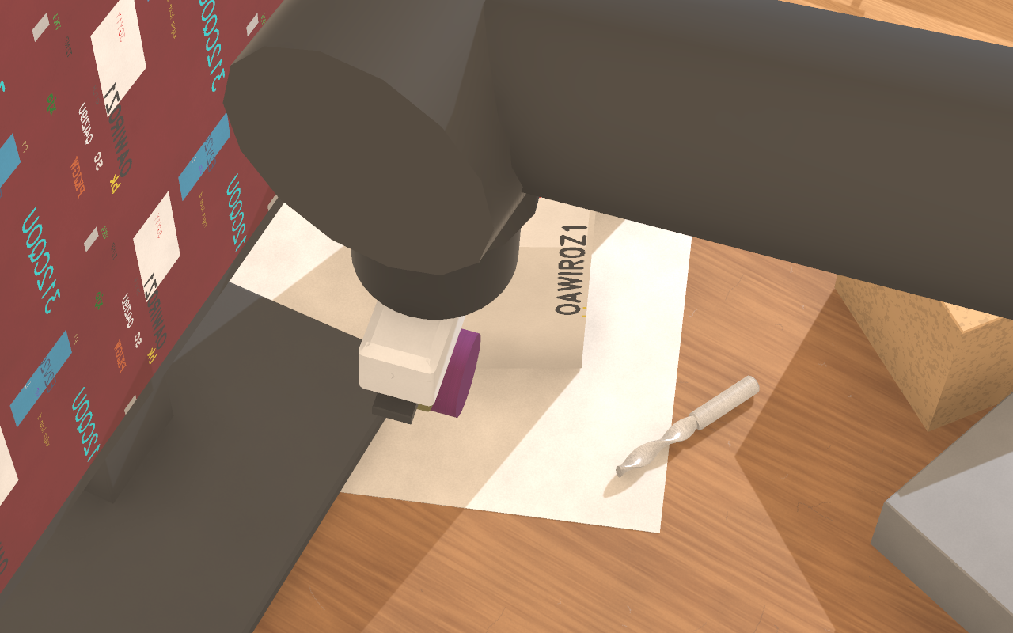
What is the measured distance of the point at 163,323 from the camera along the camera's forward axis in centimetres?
98.2

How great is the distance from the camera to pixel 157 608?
1010mm

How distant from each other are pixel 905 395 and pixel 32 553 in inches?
17.15

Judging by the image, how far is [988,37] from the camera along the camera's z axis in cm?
221.6

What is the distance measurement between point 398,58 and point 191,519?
1.376 feet

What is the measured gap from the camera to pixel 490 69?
687mm

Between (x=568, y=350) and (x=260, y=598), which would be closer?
(x=260, y=598)

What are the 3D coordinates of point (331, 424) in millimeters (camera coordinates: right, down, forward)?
(-85, 53, 1067)

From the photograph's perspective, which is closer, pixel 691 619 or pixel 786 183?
pixel 786 183

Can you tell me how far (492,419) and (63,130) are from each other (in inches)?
13.02

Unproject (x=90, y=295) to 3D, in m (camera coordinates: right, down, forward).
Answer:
(-0.171, -0.009, 0.898)

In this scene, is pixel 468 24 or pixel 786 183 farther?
pixel 468 24

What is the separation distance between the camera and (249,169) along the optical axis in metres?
1.00

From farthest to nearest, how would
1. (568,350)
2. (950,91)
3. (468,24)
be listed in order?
1. (568,350)
2. (468,24)
3. (950,91)

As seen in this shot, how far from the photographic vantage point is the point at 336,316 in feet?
3.65

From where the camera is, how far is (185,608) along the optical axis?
1.01m

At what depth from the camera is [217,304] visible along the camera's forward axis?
1.10m

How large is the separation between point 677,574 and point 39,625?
0.980 feet

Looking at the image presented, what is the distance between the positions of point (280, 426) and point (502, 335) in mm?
118

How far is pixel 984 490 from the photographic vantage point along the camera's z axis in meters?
1.02

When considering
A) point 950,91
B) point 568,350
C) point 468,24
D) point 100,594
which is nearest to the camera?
point 950,91

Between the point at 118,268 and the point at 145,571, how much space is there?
176 millimetres

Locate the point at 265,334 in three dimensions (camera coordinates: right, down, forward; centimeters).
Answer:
(-12.1, 0.9, 109.5)
